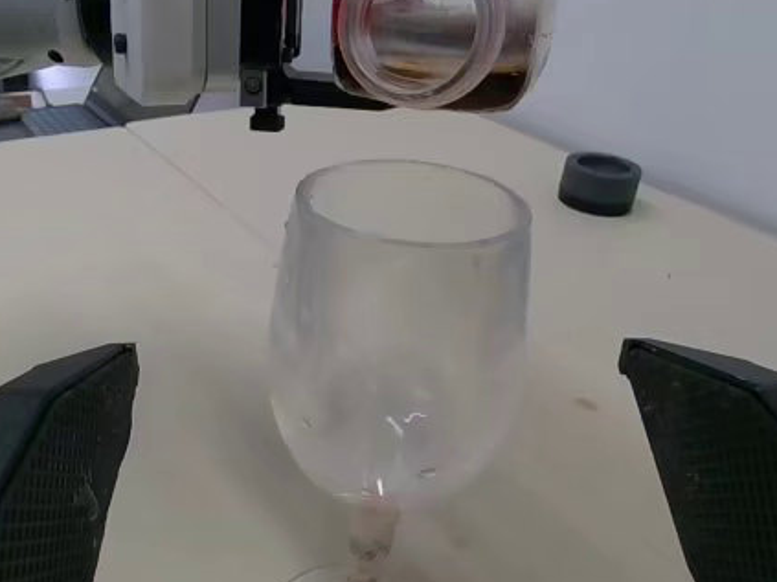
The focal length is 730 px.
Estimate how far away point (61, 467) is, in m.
0.074
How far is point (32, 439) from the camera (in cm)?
7.0
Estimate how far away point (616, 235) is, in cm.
59.8
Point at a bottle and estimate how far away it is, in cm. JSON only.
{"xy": [441, 22], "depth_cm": 19.8}
